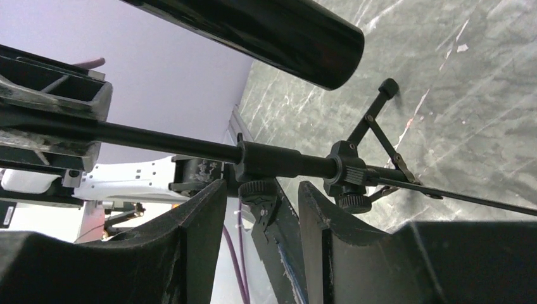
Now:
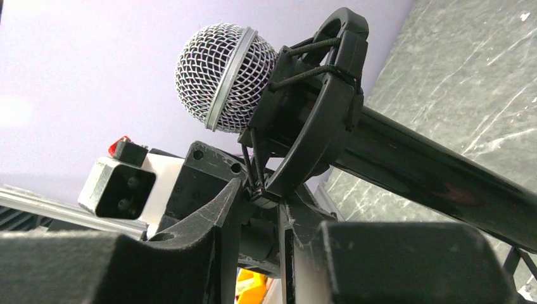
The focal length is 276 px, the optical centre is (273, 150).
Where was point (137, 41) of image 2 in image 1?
out of view
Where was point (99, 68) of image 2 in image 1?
out of view
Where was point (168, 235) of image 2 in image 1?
on the gripper
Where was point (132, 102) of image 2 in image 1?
out of view
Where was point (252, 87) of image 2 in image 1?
out of view
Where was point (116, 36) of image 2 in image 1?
out of view
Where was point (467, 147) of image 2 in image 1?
hidden
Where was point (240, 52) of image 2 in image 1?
out of view
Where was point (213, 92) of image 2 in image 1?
out of view
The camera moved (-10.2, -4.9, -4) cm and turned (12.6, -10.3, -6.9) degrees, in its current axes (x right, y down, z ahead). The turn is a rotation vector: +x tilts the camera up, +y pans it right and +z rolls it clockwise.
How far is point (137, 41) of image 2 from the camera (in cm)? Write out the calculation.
In image 1: out of view, so can't triangulate
Estimated depth: about 63.8 cm
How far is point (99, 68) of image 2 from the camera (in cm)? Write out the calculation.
In image 1: out of view, so can't triangulate
Estimated depth: about 64.7 cm
